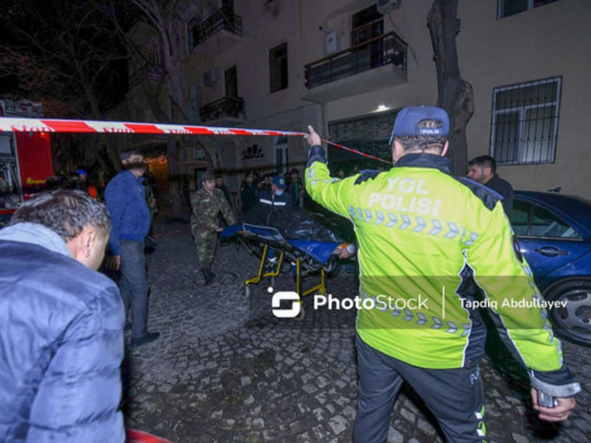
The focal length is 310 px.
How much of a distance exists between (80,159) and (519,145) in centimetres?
3522

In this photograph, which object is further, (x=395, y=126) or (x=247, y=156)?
(x=247, y=156)

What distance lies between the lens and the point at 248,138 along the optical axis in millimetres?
16482

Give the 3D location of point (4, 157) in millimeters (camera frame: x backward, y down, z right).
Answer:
(-6735, -1444, -6573)

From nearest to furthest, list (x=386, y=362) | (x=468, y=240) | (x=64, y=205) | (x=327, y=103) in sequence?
(x=64, y=205), (x=468, y=240), (x=386, y=362), (x=327, y=103)

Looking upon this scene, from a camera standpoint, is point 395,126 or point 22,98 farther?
point 22,98

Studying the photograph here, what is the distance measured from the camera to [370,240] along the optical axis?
5.37 feet

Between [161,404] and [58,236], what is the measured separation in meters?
2.30

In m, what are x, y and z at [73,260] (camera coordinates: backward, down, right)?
(-0.94, 0.12, -0.69)

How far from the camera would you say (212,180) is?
216 inches

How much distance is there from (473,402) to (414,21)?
11739 mm

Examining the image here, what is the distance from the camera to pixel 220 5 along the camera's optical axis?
54.1 ft

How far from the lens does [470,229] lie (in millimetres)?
1352

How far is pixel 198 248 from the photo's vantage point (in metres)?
5.69

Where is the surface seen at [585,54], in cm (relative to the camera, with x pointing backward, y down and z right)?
(-765, -390, 674)

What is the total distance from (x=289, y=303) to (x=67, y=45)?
1715cm

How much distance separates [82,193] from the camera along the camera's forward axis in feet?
3.99

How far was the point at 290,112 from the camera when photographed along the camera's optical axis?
1408cm

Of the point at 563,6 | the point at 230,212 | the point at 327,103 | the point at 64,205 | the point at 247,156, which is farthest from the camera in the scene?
the point at 247,156

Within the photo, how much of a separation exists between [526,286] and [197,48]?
20287 millimetres

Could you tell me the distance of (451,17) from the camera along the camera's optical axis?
6.68 meters

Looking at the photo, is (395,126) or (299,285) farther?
(299,285)

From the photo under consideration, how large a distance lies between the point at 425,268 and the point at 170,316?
3980 millimetres
